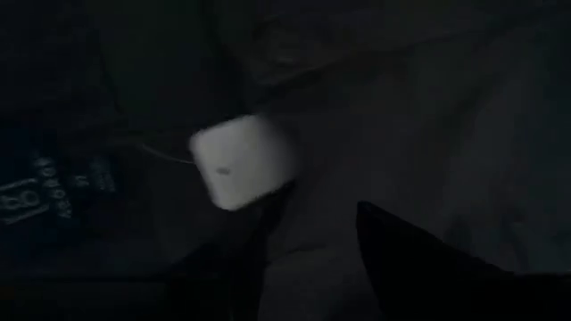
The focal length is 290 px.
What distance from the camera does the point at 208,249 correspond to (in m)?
0.07

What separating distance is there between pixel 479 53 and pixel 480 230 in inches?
5.40

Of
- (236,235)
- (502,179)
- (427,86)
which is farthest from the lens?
(502,179)

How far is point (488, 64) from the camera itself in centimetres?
19.1

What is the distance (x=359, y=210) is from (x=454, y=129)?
0.14m

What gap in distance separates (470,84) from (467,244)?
0.407 ft

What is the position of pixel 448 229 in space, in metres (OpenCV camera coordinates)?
(0.121, 0.050, 0.216)

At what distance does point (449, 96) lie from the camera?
7.41 inches

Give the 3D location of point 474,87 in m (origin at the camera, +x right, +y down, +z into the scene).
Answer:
(0.126, -0.051, 0.194)

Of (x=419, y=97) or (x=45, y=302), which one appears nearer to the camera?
(x=45, y=302)

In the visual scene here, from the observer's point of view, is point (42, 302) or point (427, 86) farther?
point (427, 86)

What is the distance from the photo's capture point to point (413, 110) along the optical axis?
181 millimetres

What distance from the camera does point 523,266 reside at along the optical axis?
9.88 inches

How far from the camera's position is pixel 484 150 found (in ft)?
0.71

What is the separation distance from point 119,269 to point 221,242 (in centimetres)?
8.9

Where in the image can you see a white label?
(243, 160)

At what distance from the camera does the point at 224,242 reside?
0.07 meters

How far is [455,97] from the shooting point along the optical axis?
190 millimetres
